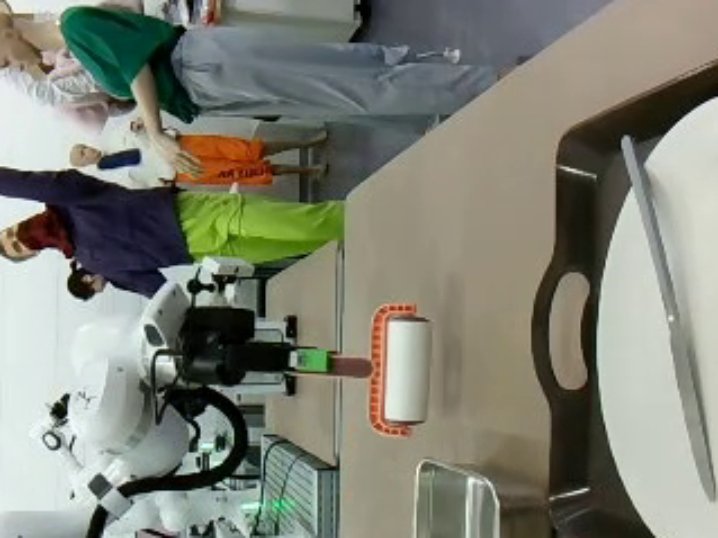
Does the spot at pixel column 395, row 255 fall at a range of less than 0.46 m from the camera? (yes/no)
no
Distance of the spot at pixel column 590, row 329 from the lens?
0.58 m
Distance between the spot at pixel column 527, row 397 and the spot at pixel column 331, row 392 please
1.52 m
depth from camera for the spot at pixel column 124, row 269
3.69 m
